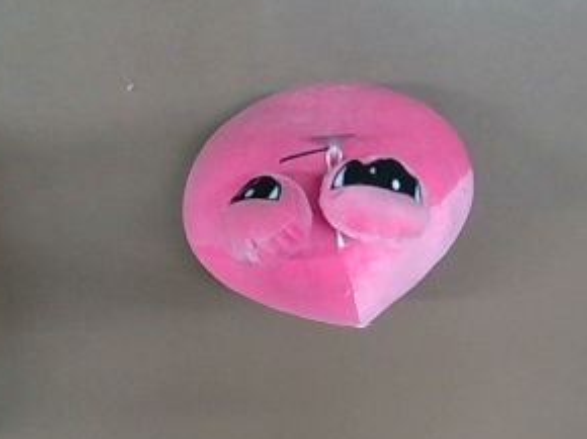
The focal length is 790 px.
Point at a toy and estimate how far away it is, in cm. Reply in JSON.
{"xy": [330, 195], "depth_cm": 40.9}
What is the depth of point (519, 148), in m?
0.575
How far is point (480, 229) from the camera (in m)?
0.590
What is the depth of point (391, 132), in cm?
47.0
